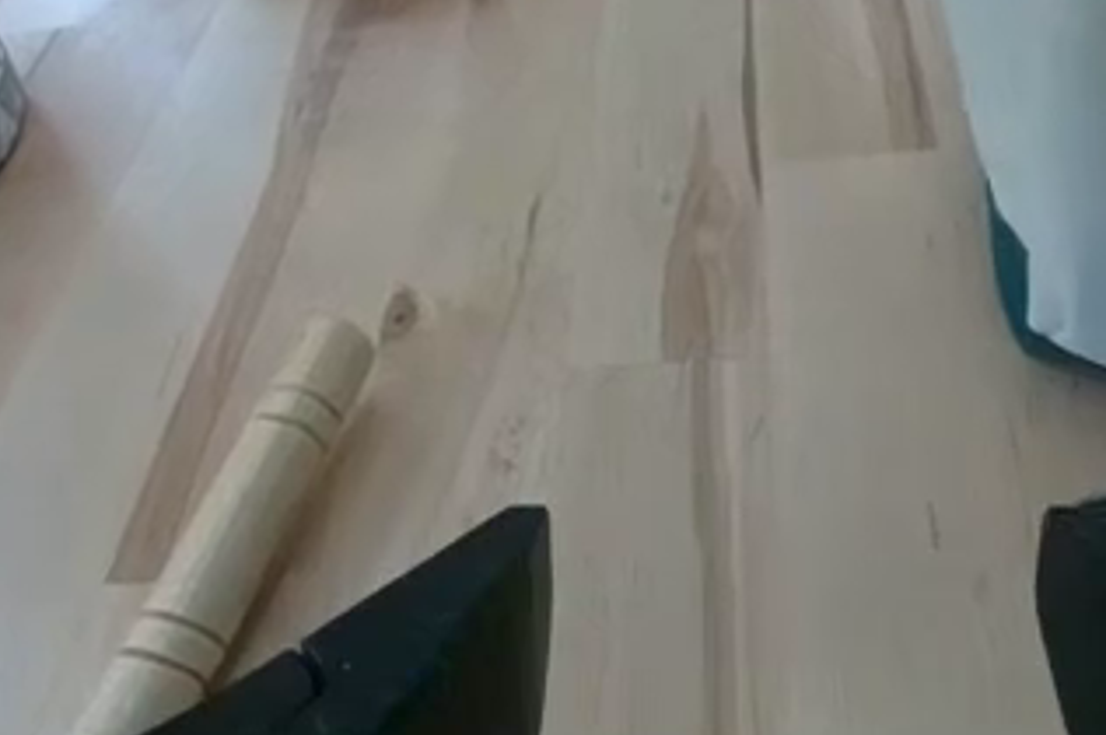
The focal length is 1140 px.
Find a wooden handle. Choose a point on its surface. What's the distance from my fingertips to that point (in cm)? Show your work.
Where the fingertips would meet: pixel (801, 554), depth: about 11.0 cm
Wooden handle: pixel (169, 659), depth: about 19.0 cm
Ahead = object depth - fingertip depth = 19.0 - 11.0 = 8.0 cm
Right of the fingertips: about -9.9 cm
Down from the fingertips: about 3.2 cm
Straight-line distance = sqrt(ahead^2 + right^2 + down^2) = sqrt(8.0^2 + (-9.9)^2 + 3.2^2) = 13.1 cm
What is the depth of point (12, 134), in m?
0.33
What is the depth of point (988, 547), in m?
0.20
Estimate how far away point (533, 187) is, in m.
0.29
